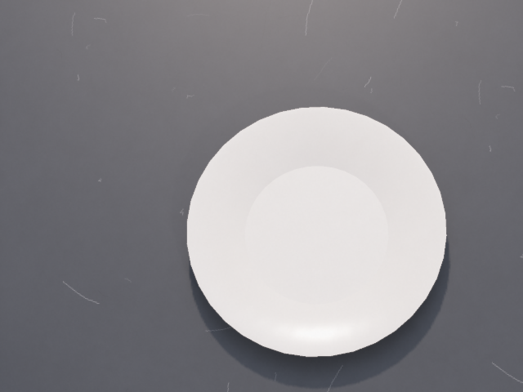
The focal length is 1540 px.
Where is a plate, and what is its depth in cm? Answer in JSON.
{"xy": [316, 231], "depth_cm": 89.8}
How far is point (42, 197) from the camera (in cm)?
92.0
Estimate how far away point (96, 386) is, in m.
0.88
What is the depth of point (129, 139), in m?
0.93
